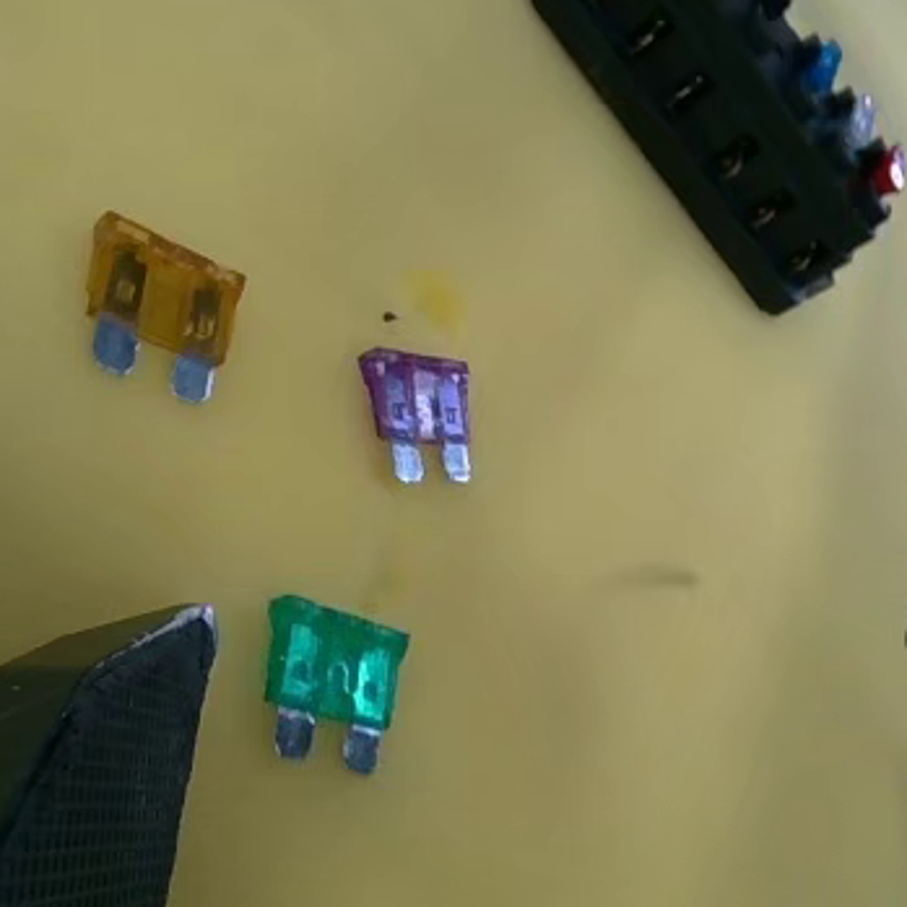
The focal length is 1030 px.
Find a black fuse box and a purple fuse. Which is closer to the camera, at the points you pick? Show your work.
Black fuse box: pixel (770, 157), depth ≈ 22.4 cm
Purple fuse: pixel (419, 393), depth ≈ 15.0 cm
Depths: 15.0 < 22.4
Closer: purple fuse
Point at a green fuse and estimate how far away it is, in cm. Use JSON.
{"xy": [331, 666], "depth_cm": 12.5}
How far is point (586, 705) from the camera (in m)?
0.156
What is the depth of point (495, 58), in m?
0.201
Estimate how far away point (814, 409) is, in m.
0.249
